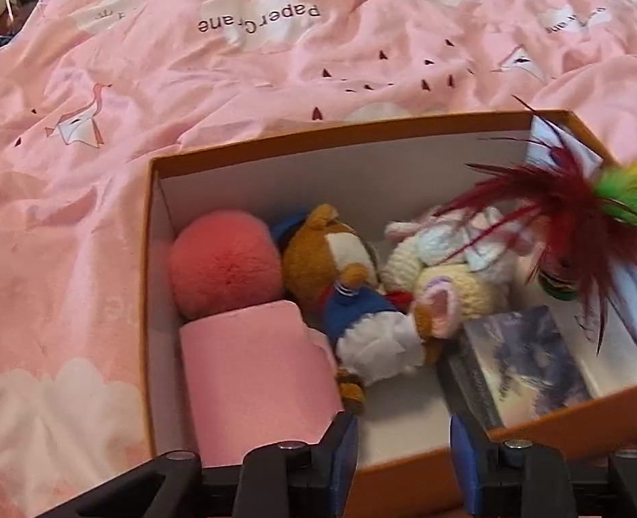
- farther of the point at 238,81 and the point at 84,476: The point at 238,81.
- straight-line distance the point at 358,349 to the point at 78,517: 9 inches.
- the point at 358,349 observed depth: 11 inches.
